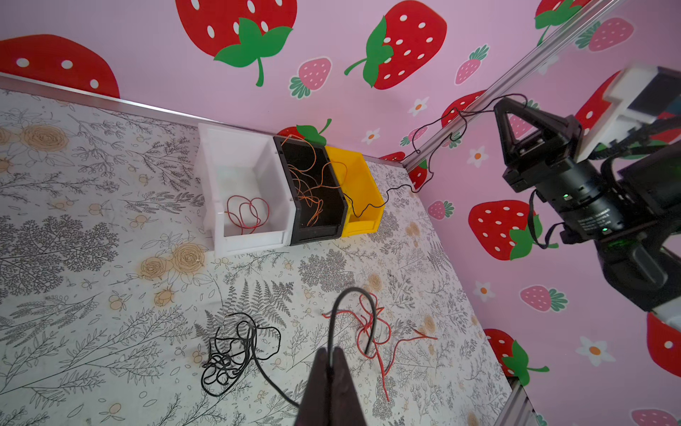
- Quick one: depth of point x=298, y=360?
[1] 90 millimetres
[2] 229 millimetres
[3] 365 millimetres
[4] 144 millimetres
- 3
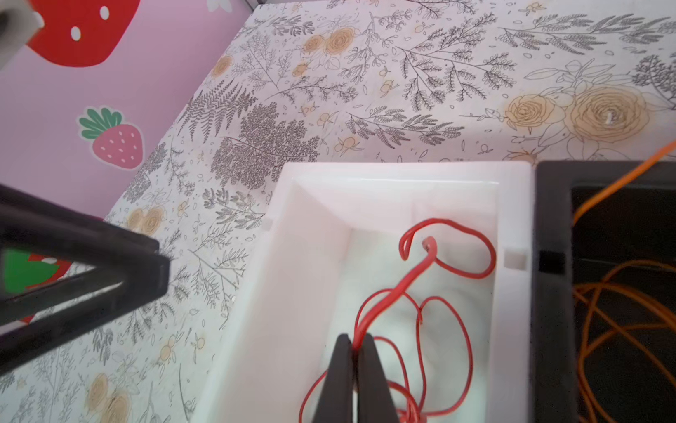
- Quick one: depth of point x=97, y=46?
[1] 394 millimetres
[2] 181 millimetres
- 1
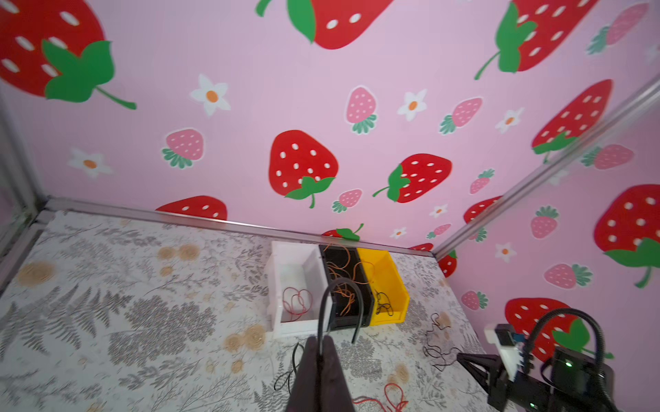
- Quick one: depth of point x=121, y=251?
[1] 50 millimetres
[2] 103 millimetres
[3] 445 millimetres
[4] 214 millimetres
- 3
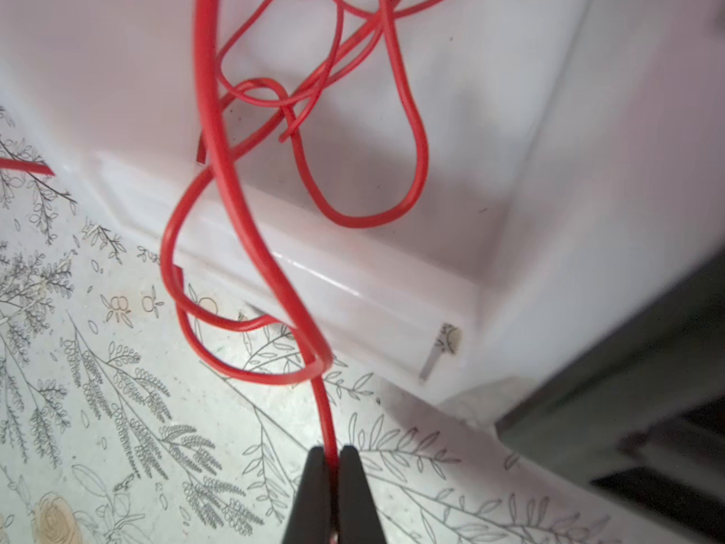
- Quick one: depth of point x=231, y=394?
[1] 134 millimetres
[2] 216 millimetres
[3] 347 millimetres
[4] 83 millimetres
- 1
